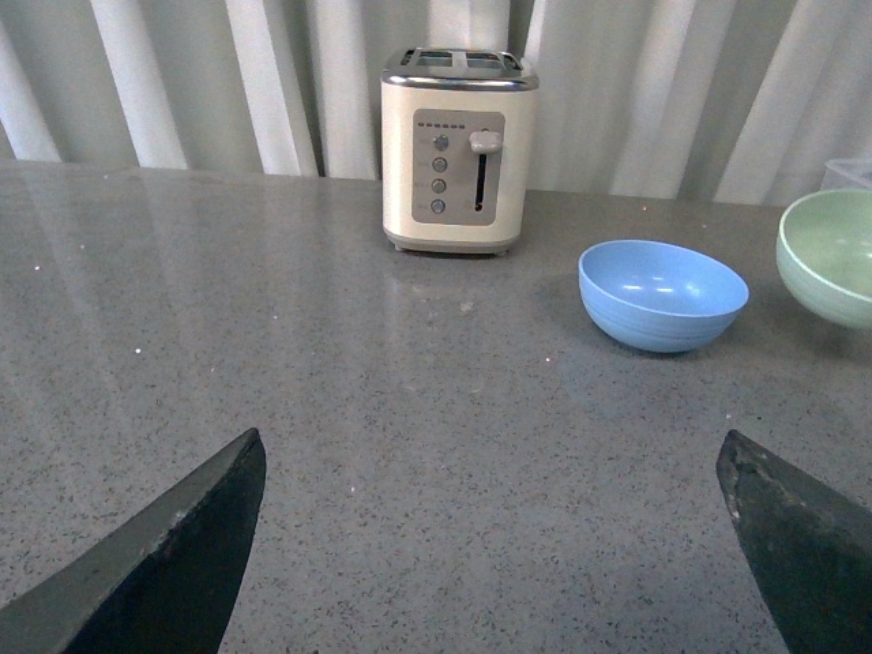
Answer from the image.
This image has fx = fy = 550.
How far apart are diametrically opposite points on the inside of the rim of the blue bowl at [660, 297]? about 0.13 metres
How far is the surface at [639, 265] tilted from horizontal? about 69°
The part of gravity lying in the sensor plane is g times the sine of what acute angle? about 58°
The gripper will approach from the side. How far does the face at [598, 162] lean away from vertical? about 1°
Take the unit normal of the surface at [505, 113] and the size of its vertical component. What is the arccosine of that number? about 90°
